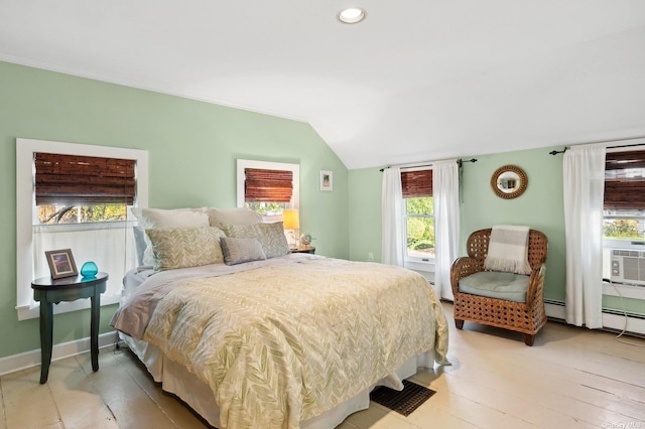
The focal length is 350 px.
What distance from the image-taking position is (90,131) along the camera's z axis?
10.7 ft

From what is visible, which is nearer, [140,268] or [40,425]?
[40,425]

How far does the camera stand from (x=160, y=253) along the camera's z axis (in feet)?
9.29

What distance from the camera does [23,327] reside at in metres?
2.92

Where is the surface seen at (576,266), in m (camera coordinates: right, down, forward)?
(2.58, 0.53, 3.55)

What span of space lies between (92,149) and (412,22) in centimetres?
296

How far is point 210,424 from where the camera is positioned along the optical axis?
6.46ft

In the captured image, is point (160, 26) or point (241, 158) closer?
point (160, 26)

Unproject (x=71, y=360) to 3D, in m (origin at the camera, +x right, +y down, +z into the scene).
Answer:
(-2.17, 1.26, 3.02)

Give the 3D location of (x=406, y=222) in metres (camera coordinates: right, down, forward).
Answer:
(1.28, 0.11, 5.31)

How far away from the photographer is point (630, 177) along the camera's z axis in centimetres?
337

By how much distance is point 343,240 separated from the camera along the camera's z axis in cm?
578

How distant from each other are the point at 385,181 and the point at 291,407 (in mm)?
4088

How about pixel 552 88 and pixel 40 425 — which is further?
pixel 552 88

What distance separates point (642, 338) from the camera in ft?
10.8

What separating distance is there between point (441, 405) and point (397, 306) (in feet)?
2.20

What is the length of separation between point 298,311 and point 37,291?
2.12 meters

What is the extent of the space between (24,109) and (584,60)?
4678 mm

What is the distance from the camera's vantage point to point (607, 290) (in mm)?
3502

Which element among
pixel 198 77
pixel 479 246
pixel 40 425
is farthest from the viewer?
pixel 479 246

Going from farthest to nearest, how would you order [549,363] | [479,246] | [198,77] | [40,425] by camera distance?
[479,246] → [198,77] → [549,363] → [40,425]

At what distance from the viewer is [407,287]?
8.43 ft

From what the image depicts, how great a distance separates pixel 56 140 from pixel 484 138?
440cm
